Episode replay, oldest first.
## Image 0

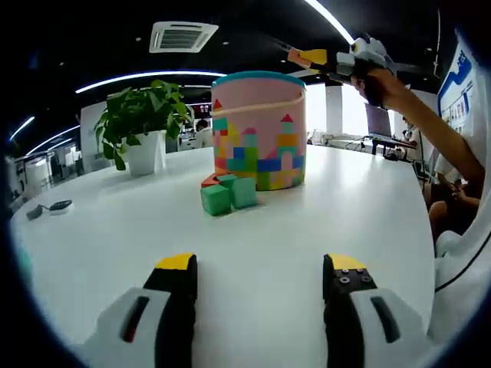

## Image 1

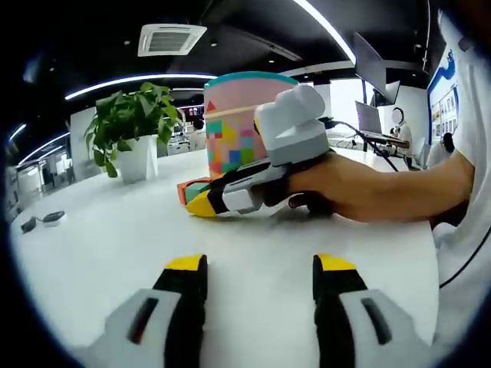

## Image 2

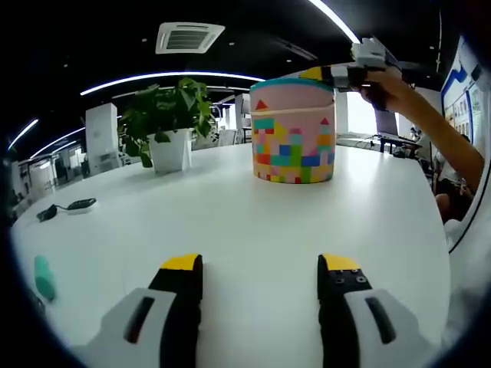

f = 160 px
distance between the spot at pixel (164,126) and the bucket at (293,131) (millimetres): 344
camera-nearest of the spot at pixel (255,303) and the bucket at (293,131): spot at pixel (255,303)
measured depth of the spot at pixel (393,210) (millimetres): 176
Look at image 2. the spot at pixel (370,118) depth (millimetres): 3257
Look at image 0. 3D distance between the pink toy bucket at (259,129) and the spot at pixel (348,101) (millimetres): 4372
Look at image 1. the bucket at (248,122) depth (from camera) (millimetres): 230
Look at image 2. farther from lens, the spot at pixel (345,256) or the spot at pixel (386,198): spot at pixel (386,198)
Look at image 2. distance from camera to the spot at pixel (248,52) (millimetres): 2863
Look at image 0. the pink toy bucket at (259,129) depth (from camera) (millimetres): 239
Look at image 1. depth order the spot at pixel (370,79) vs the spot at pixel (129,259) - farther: spot at pixel (370,79)
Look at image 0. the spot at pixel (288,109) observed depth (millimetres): 236
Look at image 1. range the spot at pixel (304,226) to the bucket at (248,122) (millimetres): 165
